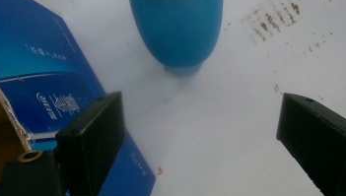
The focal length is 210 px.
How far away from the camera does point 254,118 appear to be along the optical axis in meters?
0.275

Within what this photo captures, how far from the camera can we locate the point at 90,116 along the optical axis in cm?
7.9

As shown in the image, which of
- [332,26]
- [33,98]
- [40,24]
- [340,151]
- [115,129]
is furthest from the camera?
[332,26]

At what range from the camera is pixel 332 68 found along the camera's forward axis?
0.870ft

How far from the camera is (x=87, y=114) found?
8.2 centimetres

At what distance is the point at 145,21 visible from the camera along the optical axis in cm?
11.2

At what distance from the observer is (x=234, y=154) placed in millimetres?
279

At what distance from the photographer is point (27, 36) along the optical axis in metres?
0.176

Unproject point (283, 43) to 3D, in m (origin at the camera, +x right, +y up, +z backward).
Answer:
(0.141, 0.070, -0.266)

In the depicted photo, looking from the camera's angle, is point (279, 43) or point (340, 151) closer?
point (340, 151)

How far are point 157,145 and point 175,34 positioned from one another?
19.9 centimetres

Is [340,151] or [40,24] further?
[40,24]

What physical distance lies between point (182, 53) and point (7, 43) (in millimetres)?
122

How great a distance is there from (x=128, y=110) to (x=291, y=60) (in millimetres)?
220

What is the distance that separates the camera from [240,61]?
27.1 cm

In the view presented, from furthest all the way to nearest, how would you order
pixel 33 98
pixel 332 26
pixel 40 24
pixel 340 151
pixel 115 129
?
pixel 332 26 > pixel 40 24 > pixel 33 98 > pixel 115 129 > pixel 340 151

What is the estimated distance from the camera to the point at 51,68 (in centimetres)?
18.7

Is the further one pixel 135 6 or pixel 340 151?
pixel 135 6

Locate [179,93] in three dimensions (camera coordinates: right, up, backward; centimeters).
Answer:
(0.8, 0.6, -27.8)

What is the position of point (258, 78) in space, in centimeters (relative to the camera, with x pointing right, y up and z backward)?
(11.0, 2.5, -27.1)

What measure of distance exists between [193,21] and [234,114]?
193 mm

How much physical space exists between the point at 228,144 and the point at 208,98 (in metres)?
0.067

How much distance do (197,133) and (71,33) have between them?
207 mm
